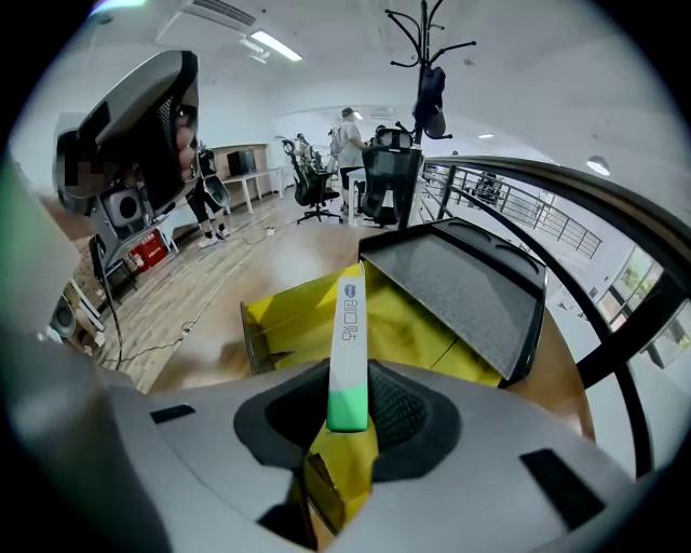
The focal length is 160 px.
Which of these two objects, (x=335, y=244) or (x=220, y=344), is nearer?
(x=220, y=344)

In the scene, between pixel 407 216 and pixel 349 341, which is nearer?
pixel 349 341

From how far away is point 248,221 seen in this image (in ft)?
8.595

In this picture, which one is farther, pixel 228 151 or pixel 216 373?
pixel 228 151

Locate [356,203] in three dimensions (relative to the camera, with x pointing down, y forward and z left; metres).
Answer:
(-1.077, 2.196, -0.150)

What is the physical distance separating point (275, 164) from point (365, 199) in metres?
3.926

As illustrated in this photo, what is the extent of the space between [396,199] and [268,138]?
454.9 centimetres

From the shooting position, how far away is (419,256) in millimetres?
209

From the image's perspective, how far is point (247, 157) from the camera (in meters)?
2.624

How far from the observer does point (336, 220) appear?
8.421 feet

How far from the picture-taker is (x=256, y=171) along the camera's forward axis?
3043 millimetres

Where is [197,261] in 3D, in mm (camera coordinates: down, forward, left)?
(-227, 1687, 1936)

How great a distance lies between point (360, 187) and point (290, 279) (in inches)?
82.55

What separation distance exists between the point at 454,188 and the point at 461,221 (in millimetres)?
1141

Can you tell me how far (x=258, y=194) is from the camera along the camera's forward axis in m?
3.598

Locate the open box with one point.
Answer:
(284, 310)

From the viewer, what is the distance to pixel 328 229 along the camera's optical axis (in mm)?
478

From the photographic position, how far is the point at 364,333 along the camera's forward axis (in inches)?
4.31
